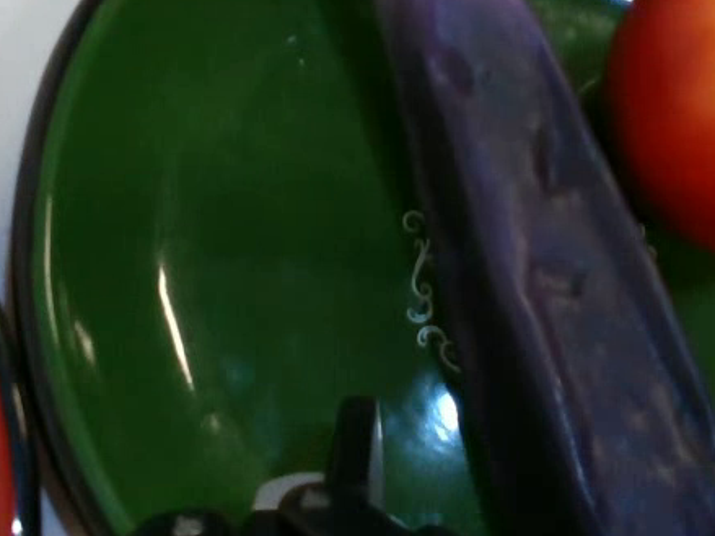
> How far does the camera sit from the green plate at (219, 271)?
[a] 128 millimetres
[b] 227 millimetres
b
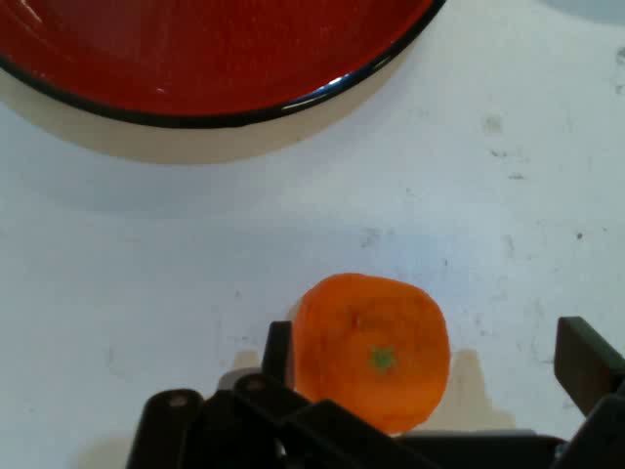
> How far does the camera sit from the orange at (370, 346)?
[a] 290 millimetres
[b] 200 millimetres
[c] 138 millimetres
[d] 96 millimetres
b
